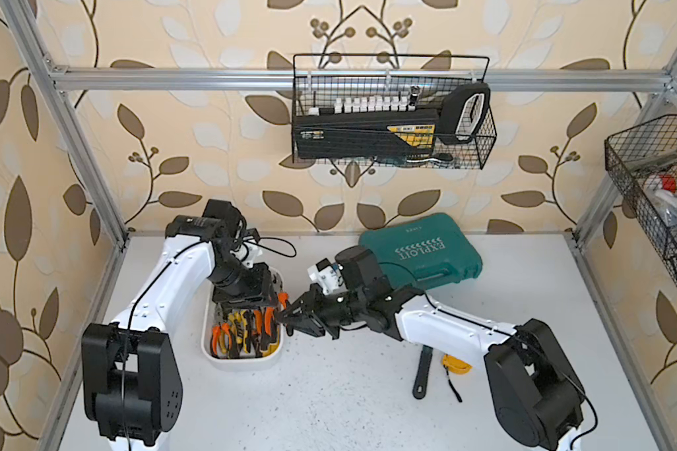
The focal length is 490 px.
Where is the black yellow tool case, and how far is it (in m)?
(320, 136), 0.848 m
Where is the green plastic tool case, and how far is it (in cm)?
(429, 250), 113.2 cm
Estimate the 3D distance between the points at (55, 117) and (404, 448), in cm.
94.2
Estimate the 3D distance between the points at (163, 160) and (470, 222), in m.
0.753
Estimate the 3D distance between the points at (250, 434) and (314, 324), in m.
0.254
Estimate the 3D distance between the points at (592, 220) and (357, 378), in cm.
72.4
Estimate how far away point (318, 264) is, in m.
0.924
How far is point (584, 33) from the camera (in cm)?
88.0
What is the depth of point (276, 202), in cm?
119.1
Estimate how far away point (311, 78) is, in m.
0.918
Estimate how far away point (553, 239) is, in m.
1.229
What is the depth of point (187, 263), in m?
0.627
